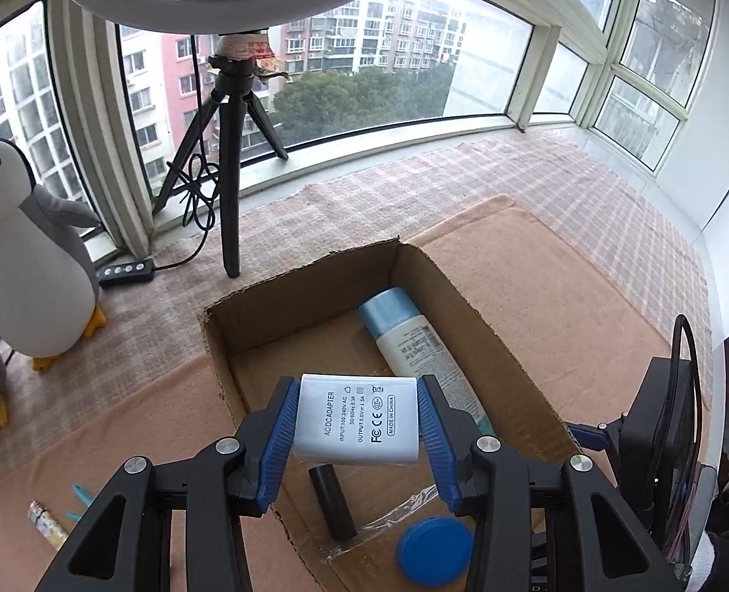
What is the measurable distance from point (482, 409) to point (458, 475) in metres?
0.145

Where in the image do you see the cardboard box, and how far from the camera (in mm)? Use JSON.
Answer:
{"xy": [313, 288], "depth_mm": 218}

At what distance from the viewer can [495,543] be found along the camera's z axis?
45 millimetres

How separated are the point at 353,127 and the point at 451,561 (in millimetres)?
506

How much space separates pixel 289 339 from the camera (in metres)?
0.234

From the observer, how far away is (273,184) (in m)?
0.357

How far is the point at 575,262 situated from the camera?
352 mm

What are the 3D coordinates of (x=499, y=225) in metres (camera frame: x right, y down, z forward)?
(0.168, -0.088, 0.369)

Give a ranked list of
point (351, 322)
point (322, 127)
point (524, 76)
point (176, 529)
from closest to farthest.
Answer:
1. point (176, 529)
2. point (351, 322)
3. point (322, 127)
4. point (524, 76)

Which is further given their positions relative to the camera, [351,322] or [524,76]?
[524,76]

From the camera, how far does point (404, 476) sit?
0.597 ft

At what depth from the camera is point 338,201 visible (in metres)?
0.357

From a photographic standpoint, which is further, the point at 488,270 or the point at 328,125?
the point at 328,125

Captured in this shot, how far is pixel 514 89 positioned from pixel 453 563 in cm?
87.3

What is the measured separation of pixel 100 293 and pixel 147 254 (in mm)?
65

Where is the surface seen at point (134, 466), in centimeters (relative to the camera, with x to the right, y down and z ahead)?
(-5.9, 4.4, 5.9)

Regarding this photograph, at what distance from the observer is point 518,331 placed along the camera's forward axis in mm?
271

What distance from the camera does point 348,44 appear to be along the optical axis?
32.4 centimetres
